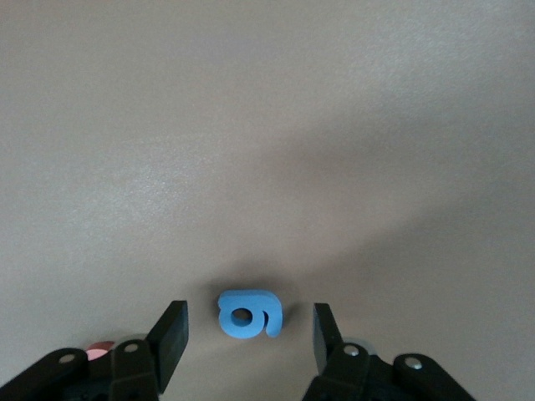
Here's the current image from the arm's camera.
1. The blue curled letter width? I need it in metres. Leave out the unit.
0.032
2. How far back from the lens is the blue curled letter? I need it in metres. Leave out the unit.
0.165
